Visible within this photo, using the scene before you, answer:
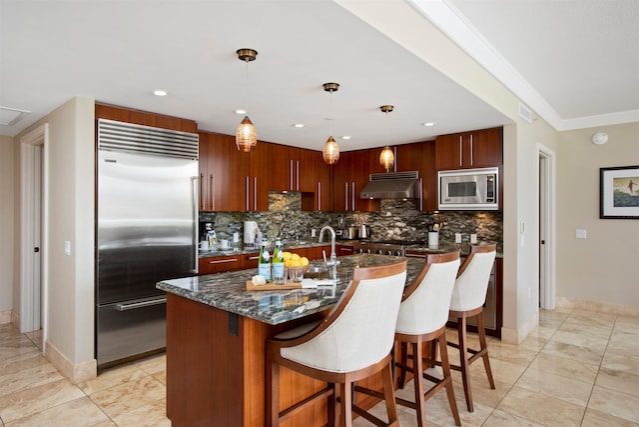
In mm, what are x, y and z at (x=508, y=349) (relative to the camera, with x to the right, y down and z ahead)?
(1909, 1370, 3773)

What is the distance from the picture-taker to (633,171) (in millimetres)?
4738

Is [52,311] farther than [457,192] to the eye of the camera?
No

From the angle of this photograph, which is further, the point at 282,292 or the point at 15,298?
the point at 15,298

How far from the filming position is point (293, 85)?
278cm

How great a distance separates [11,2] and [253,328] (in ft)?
6.12

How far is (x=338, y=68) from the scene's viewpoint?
2.44 meters

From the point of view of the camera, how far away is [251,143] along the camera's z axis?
2.37 metres

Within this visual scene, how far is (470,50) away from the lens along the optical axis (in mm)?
2770

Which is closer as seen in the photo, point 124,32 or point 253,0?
point 253,0

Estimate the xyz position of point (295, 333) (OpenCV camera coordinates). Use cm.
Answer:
(-13, 63, 197)

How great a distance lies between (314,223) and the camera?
632cm

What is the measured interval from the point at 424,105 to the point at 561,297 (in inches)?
152

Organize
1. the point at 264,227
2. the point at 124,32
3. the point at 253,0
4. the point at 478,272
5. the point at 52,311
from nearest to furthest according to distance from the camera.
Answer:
1. the point at 253,0
2. the point at 124,32
3. the point at 478,272
4. the point at 52,311
5. the point at 264,227

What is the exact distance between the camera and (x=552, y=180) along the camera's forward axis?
520 centimetres

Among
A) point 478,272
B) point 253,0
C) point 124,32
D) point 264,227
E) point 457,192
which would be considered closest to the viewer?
point 253,0

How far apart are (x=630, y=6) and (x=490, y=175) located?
2.04 metres

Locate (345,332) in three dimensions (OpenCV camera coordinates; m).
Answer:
(0.12, 0.52, 1.63)

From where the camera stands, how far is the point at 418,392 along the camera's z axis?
2182 mm

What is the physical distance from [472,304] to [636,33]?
2264mm

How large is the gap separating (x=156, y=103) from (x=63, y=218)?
127 cm

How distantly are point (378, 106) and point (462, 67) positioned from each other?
2.61 ft

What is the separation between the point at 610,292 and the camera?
4934 mm
